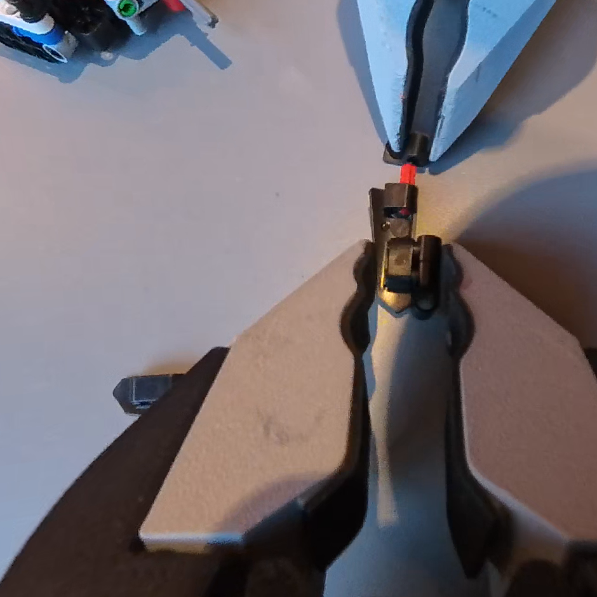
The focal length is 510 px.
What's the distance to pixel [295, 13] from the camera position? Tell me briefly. Relative to the camera, pixel [295, 13] sits at a depth of 18.8 cm.
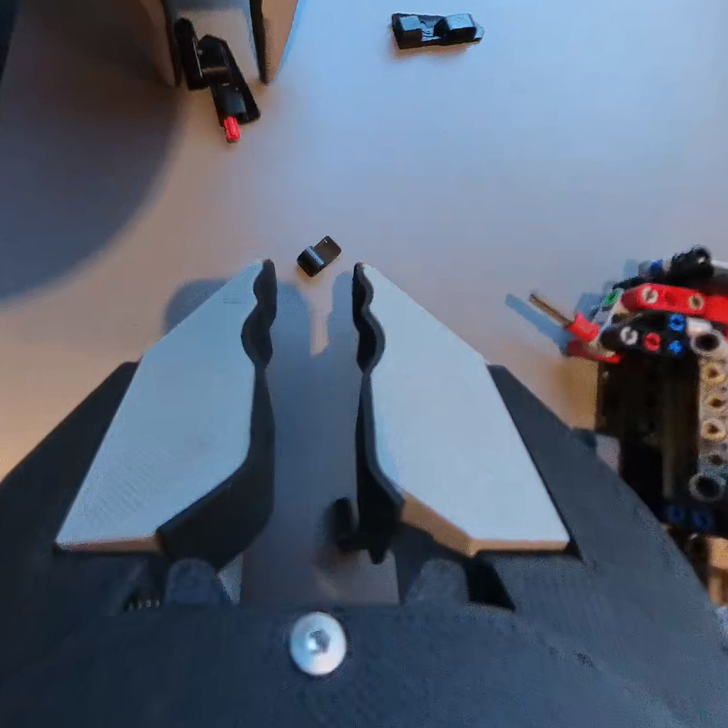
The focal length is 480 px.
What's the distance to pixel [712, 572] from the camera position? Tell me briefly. Relative to the camera, pixel [712, 572] sits at a depth of 15.0 cm.
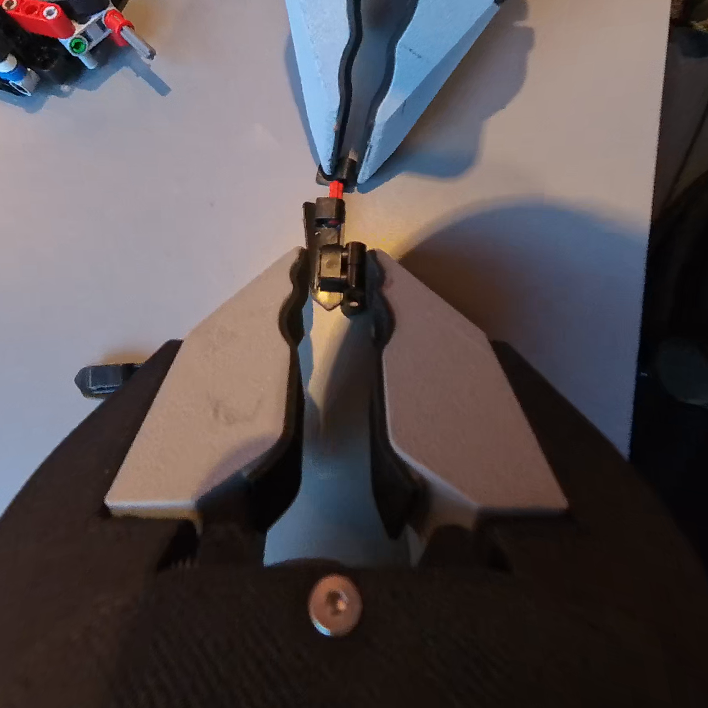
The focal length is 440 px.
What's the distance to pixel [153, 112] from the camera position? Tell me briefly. Relative to the camera, pixel [153, 112] sits at a depth of 15.9 cm.
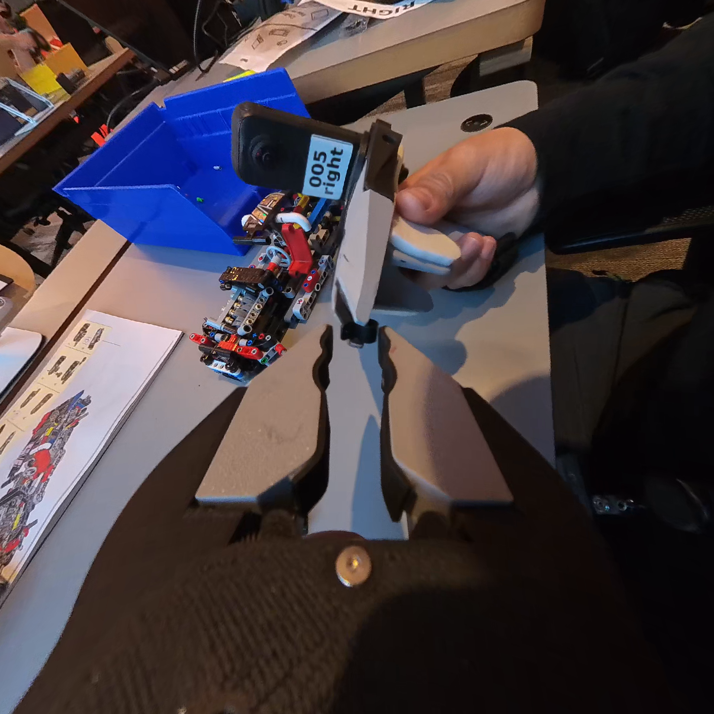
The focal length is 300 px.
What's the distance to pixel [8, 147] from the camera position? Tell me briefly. Relative to the camera, pixel [8, 147] sits at a depth of 123.3 cm.
